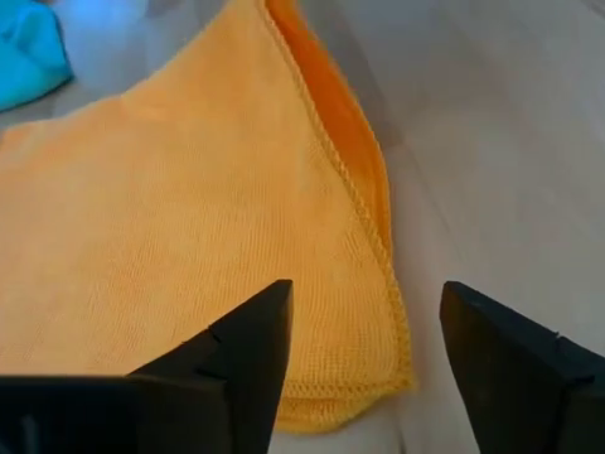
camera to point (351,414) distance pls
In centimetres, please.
Roughly 12.9 cm.
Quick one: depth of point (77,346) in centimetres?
Roughly 19.7 cm.
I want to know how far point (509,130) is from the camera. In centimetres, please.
Roughly 15.2 cm.
